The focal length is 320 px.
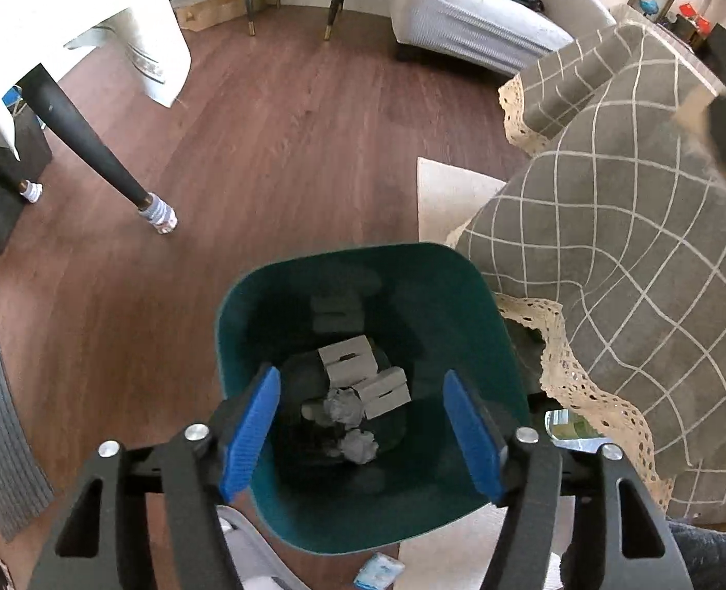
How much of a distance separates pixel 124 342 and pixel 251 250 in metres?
0.295

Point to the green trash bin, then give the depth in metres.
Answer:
(429, 277), 0.300 metres

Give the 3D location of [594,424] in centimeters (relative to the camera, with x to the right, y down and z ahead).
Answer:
(17.3, 9.8, 17.6)

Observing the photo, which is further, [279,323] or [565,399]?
[279,323]

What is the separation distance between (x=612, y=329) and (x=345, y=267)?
0.211 m

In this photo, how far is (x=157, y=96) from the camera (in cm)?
26.1

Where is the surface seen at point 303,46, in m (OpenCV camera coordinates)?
(-0.206, -0.862, 0.843)

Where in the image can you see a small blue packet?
(377, 571)

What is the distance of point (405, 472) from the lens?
337mm

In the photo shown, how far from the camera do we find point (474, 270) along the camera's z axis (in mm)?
261

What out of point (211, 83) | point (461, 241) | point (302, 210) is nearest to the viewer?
point (461, 241)

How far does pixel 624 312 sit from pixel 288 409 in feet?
1.392

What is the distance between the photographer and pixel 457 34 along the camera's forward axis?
0.701 meters

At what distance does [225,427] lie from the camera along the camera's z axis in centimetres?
7.6

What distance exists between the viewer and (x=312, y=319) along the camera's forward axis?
1.219ft

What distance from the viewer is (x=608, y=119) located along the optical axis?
138 millimetres

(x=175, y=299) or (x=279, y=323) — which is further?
(x=175, y=299)

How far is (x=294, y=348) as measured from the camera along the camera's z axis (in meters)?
0.443

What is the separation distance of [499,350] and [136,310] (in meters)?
0.564
